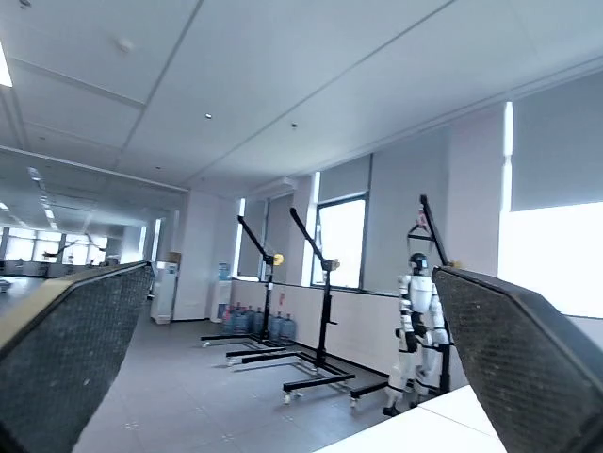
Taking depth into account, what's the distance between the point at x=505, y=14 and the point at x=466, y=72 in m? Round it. The distance of the point at x=505, y=14 from the point at x=466, y=72 is about 0.4 metres.
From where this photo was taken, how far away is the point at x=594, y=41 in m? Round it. The depth of the point at x=594, y=41 is 1.6 metres.
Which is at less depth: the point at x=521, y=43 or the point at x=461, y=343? In the depth comparison of the point at x=521, y=43 and the point at x=461, y=343, the closer one is the point at x=461, y=343.
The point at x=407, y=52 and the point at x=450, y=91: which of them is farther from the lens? Seen from the camera, of the point at x=407, y=52 and the point at x=450, y=91 the further one is the point at x=450, y=91.
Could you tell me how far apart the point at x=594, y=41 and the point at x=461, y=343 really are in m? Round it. Straight-line distance, the point at x=594, y=41 to the point at x=461, y=343: 2.5 metres.
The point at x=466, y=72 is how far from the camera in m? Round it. Looking through the camera, the point at x=466, y=72 is about 1.9 metres away.
